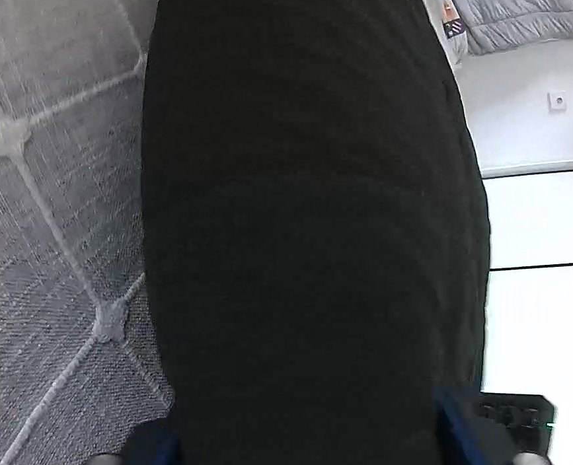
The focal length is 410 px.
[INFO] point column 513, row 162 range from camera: 2.03 m.
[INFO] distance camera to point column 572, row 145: 1.82 m.
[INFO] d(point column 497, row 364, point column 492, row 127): 1.35 m.
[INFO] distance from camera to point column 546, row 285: 1.35 m.
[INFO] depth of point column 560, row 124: 1.78 m.
